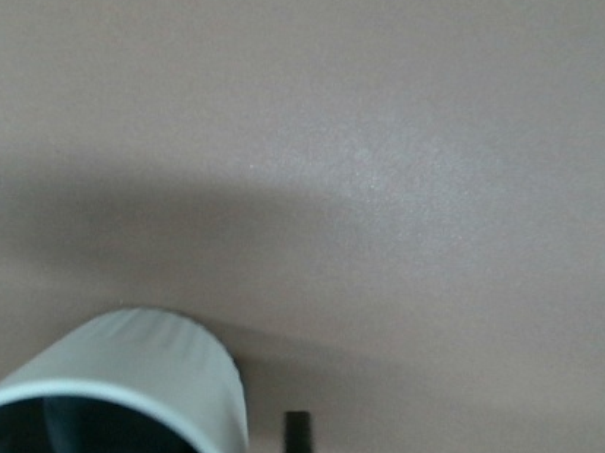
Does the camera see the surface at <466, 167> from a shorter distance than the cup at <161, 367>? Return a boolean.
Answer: False
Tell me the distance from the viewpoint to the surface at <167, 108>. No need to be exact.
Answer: 20 cm.
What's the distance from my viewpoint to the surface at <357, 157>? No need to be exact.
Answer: 20 cm.
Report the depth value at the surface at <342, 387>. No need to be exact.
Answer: 21 cm.
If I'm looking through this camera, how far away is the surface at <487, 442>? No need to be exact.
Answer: 21 cm.
